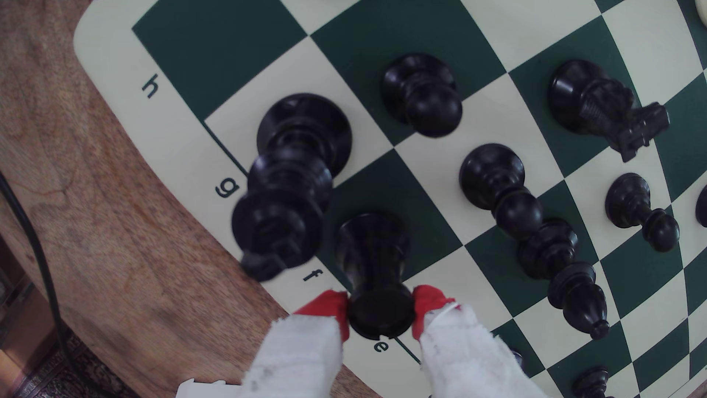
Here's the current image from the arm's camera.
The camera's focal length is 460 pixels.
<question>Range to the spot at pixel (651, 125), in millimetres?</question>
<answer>81 millimetres.</answer>
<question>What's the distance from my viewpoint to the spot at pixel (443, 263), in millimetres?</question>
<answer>137 millimetres.</answer>
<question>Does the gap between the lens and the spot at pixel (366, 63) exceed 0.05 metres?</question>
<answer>Yes.</answer>
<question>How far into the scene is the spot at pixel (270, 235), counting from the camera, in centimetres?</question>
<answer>6.9 centimetres.</answer>
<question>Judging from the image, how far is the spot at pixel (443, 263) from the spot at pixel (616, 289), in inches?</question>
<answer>2.9 inches.</answer>
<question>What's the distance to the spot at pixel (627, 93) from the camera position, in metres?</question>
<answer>0.091 metres.</answer>
